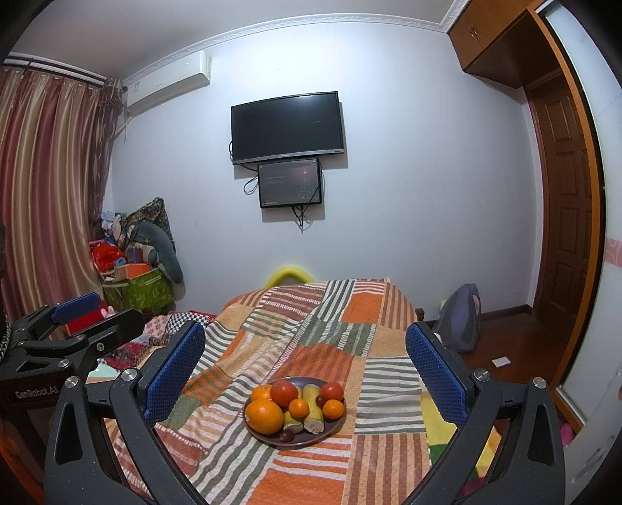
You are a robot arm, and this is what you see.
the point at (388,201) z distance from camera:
4.8 feet.
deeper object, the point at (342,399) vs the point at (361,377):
The point at (361,377).
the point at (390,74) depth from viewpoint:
4.1 feet.
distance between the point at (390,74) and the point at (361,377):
6.0 feet.
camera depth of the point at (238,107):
4.5 feet.
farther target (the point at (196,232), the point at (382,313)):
The point at (196,232).
